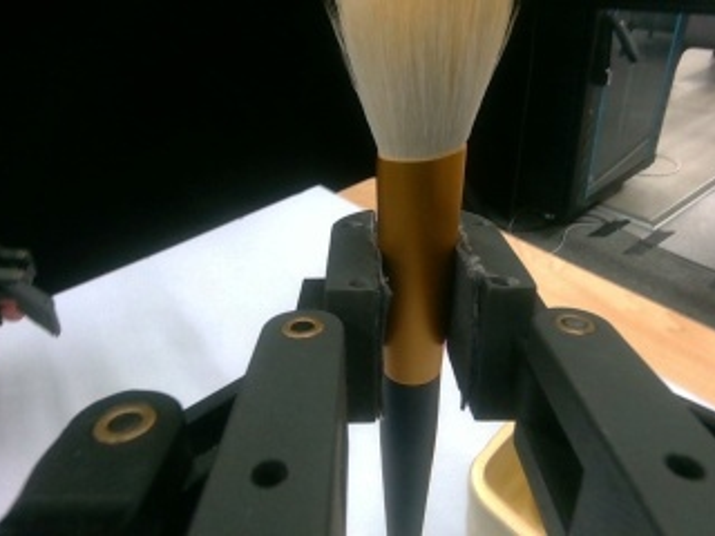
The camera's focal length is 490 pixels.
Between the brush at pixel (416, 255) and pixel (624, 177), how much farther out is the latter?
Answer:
My estimate is 169.7 centimeters.
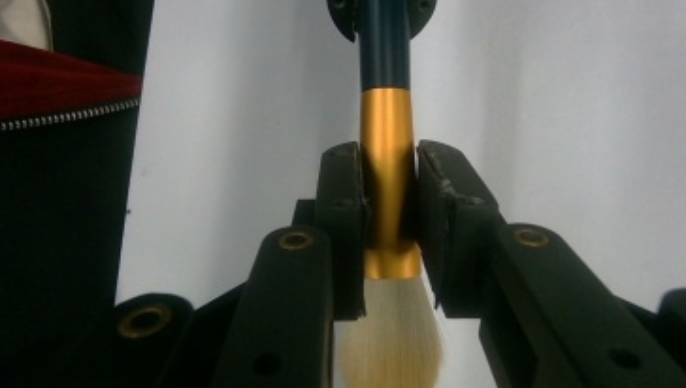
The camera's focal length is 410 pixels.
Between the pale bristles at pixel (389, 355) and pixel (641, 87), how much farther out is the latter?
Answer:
My estimate is 8.3 centimeters.
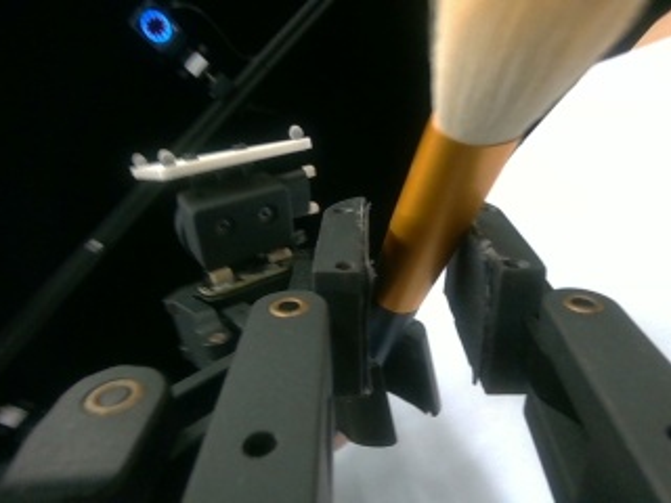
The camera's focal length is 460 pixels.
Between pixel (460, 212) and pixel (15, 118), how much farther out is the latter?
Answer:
My estimate is 57.8 centimeters.
